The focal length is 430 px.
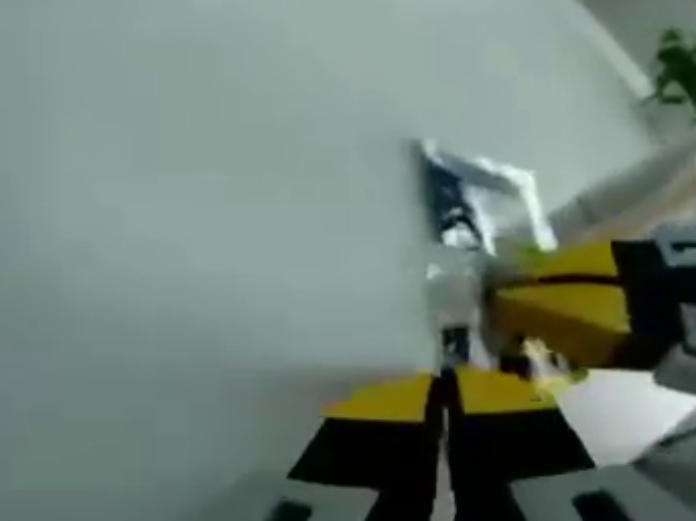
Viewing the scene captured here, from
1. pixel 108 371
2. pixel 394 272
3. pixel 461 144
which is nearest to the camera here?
pixel 108 371

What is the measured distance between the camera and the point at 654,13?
1.960 m

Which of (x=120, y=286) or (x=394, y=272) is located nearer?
(x=120, y=286)

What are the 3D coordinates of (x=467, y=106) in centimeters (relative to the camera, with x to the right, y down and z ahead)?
(8.9, -11.5, 30.0)

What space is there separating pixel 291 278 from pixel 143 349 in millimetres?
66

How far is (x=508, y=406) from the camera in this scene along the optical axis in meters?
0.084

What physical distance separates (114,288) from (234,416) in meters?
0.057

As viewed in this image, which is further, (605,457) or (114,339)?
(605,457)

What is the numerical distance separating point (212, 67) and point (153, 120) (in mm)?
44

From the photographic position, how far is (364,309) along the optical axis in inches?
7.23

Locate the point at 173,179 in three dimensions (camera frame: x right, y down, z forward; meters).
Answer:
(-0.068, -0.028, 0.155)

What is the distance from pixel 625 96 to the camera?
755 mm

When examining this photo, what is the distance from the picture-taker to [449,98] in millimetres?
289

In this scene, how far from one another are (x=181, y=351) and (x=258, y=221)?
2.42 inches

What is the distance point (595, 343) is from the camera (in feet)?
0.410

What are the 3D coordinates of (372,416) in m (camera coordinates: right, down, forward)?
(0.004, 0.033, 0.087)

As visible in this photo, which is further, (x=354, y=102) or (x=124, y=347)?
(x=354, y=102)

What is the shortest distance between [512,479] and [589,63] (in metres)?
0.823

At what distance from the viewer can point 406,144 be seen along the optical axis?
0.792ft

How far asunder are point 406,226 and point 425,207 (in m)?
0.020

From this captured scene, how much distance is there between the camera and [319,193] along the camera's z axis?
0.634ft

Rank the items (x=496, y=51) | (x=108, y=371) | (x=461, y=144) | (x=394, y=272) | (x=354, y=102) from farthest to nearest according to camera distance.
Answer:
(x=496, y=51)
(x=461, y=144)
(x=354, y=102)
(x=394, y=272)
(x=108, y=371)

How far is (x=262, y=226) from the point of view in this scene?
0.172 meters
